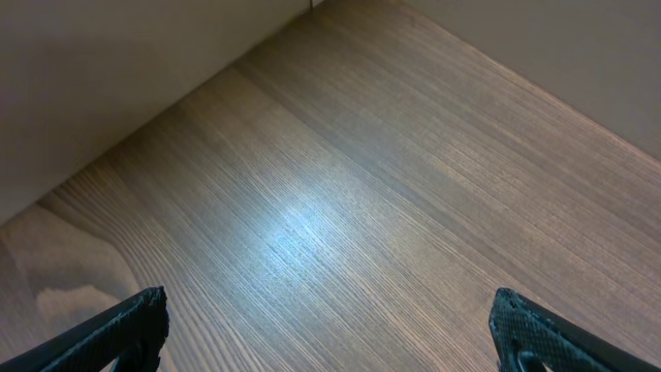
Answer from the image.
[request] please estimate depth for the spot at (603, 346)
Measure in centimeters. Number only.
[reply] 6.3
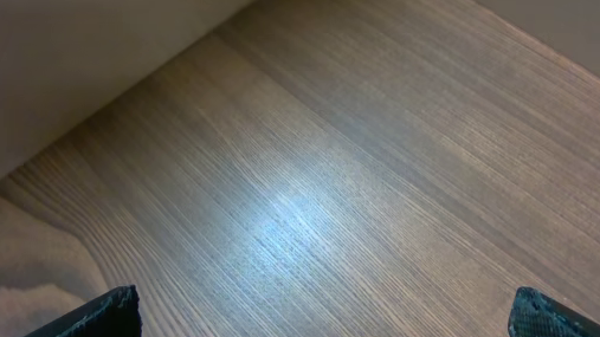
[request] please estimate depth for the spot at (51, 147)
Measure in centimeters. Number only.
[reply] 48.8
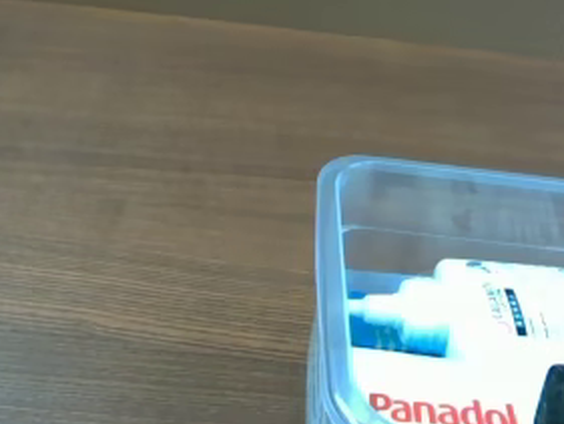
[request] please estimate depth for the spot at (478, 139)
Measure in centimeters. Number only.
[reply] 49.7
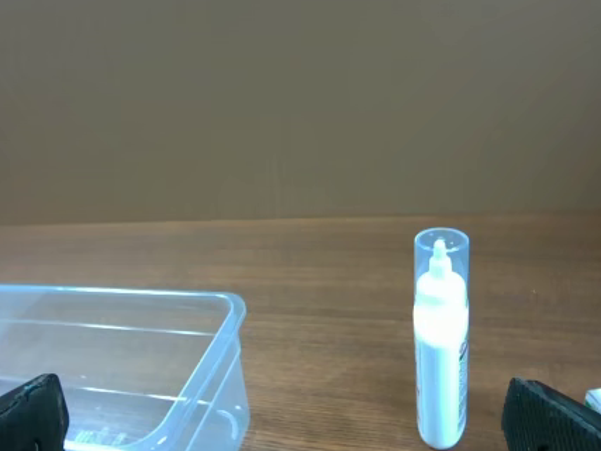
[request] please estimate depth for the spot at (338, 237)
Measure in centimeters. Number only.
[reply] 59.3
